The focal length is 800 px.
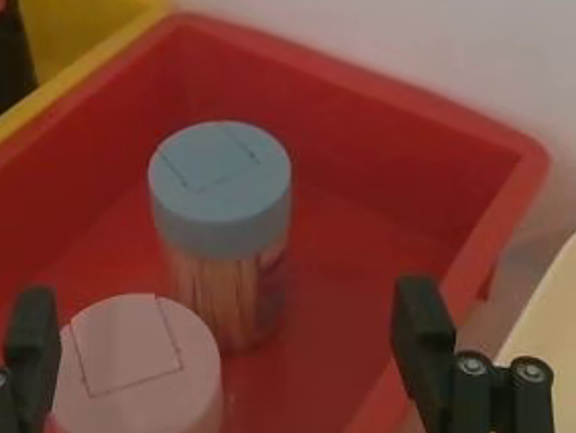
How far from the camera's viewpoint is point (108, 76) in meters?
0.324

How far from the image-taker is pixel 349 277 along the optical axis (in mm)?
335

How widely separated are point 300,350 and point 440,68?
123mm

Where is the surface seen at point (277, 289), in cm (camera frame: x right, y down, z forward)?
(-0.4, 2.6, 29.8)

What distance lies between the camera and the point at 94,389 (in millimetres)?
214

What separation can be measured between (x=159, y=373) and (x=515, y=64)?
0.583ft

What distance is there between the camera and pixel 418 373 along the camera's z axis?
16.4 cm

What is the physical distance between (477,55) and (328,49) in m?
0.064

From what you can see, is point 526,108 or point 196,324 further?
point 526,108

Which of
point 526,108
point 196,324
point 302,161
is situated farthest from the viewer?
point 302,161

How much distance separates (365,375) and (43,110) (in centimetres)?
16.0

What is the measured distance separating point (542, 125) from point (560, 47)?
3.3 centimetres

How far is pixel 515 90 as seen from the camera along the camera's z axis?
31.1cm

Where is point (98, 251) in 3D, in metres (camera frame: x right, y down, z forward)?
(-0.082, 0.015, 0.342)

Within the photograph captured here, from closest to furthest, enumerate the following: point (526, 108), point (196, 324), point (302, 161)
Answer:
point (196, 324) → point (526, 108) → point (302, 161)

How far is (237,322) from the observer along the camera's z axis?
0.967 ft

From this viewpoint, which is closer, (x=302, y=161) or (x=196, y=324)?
(x=196, y=324)

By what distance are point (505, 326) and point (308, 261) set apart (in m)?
0.080

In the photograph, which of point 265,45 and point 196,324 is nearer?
point 196,324

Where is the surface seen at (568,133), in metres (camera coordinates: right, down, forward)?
(0.104, -0.032, 0.311)

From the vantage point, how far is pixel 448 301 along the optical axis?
0.254 m

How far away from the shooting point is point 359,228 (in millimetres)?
351

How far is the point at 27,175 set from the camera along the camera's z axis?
30.1 centimetres
